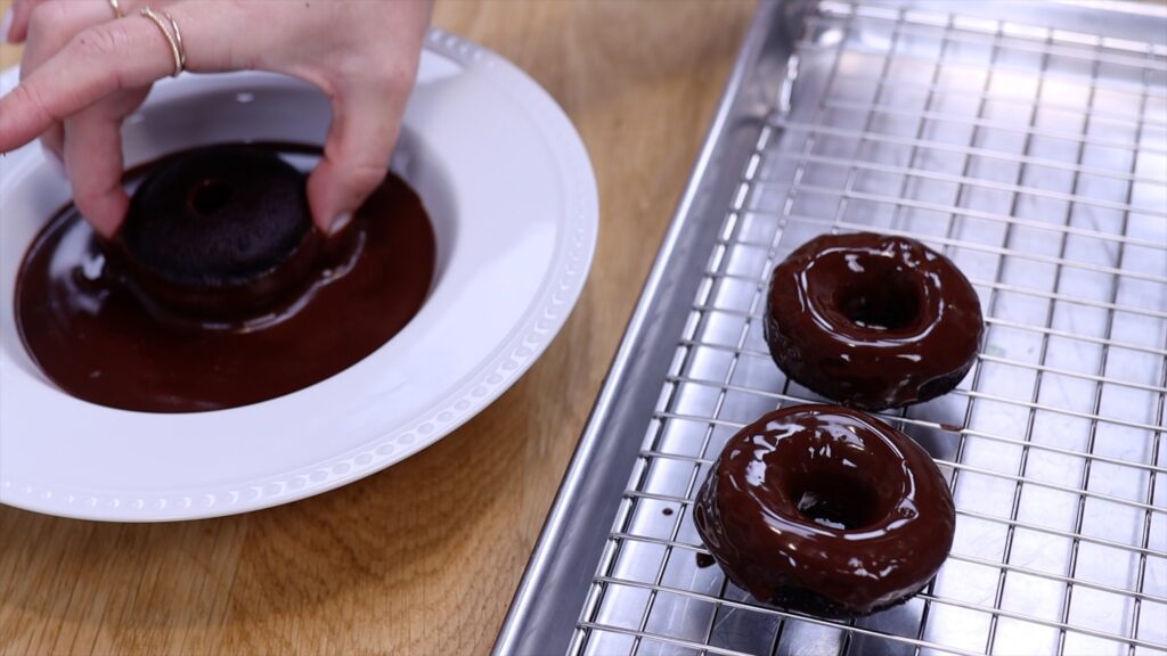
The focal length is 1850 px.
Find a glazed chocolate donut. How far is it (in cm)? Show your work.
Pixel: (826, 513)
Edge pixels: (698, 494), (953, 531)
Apparent span = √((953 − 698)² + (531 − 494)²) = 258 px
Real span ≈ 7.8 cm
Depth = focal length × real span ÷ apparent span = 1850 × 7.8 ÷ 258 = 55.9 cm
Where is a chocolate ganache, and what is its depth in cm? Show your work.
Pixel: (219, 285)
Edge pixels: (18, 320), (435, 249)
Apparent span = √((435 − 18)² + (320 − 249)²) = 423 px
Real span ≈ 15.0 cm
Depth = focal length × real span ÷ apparent span = 1850 × 15.0 ÷ 423 = 65.6 cm
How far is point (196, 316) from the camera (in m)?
0.66
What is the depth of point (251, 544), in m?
0.62
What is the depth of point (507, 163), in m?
0.68
